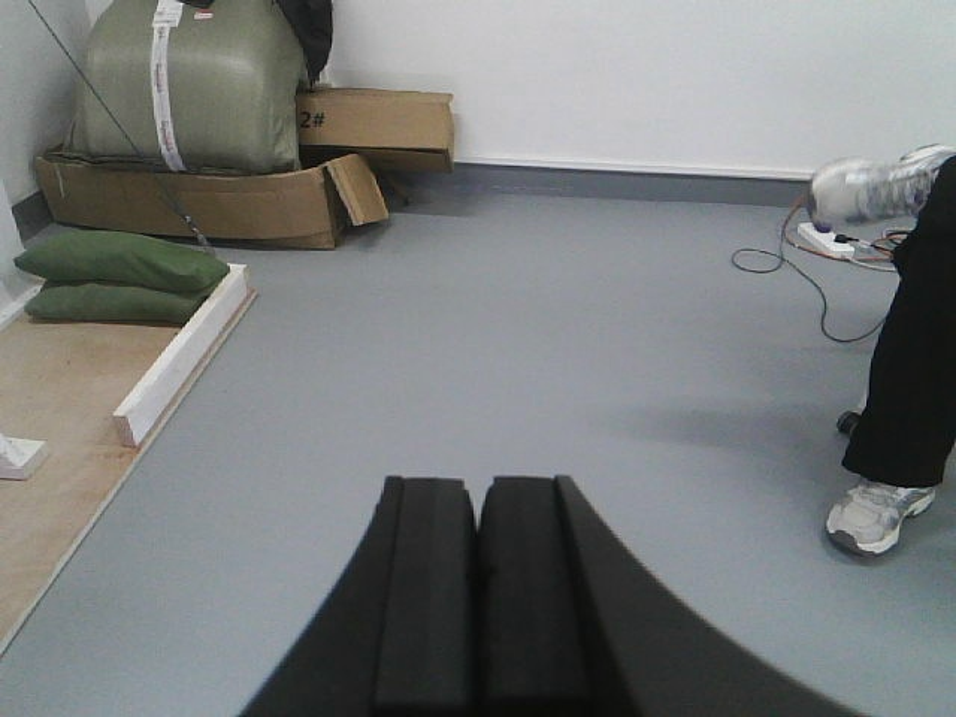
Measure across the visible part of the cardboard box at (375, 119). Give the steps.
Physical size ≈ 24.6 cm
Endpoints: (374, 166), (376, 90)
Apparent size = √((376 - 374)² + (166 - 90)²) = 76 px
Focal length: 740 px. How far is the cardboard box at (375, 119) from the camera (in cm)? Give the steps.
Depth = focal length · physical size / apparent size = 740 · 24.6 / 76 = 239.5 cm
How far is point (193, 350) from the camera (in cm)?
173.1
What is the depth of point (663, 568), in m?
1.28
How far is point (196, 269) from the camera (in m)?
1.85
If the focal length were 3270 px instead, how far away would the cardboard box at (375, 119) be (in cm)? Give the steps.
Depth = focal length · physical size / apparent size = 3270 · 24.6 / 76 = 1058.4 cm
